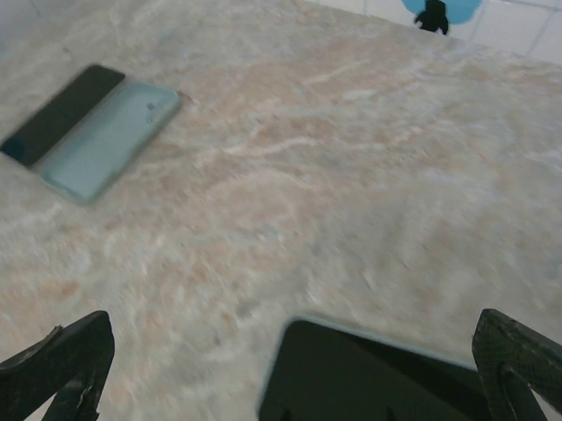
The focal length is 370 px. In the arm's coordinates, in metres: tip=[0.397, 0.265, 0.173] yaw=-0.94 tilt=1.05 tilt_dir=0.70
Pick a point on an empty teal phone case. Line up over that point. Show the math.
Empty teal phone case: at (113, 139)
Where the gripper would land: (326, 394)
Offset right in the image ≈ -0.206 m
Offset up in the image ≈ 0.236 m
Image right, in the arm's axes = (cos(yaw), sin(yaw)) = (cos(-0.94), sin(-0.94)) = (0.590, -0.808)
Image up, in the arm's axes = (-sin(yaw), cos(yaw)) = (0.808, 0.590)
Move = offset right · image right + offset up · image up = -0.206 · (0.590, -0.808) + 0.236 · (0.808, 0.590) = (0.069, 0.306) m
New position = tip + move = (0.397, 0.265) + (0.069, 0.306) = (0.466, 0.571) m
Distance to move = √(0.069² + 0.306²) = 0.314 m
Lined up before the move (within 0.02 m)? 0.314 ≥ 0.02, so no
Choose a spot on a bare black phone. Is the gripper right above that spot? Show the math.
Bare black phone: at (60, 115)
Where the gripper would land: (326, 394)
Offset right in the image ≈ -0.273 m
Offset up in the image ≈ 0.272 m
Image right, in the arm's axes = (cos(yaw), sin(yaw)) = (cos(-0.94), sin(-0.94)) = (0.590, -0.808)
Image up, in the arm's axes = (-sin(yaw), cos(yaw)) = (0.808, 0.590)
Move = offset right · image right + offset up · image up = -0.273 · (0.590, -0.808) + 0.272 · (0.808, 0.590) = (0.059, 0.381) m
New position = tip + move = (0.397, 0.265) + (0.059, 0.381) = (0.456, 0.646) m
Distance to move = √(0.059² + 0.381²) = 0.386 m
Lined up (within 0.02 m)? 0.386 ≥ 0.02, so no
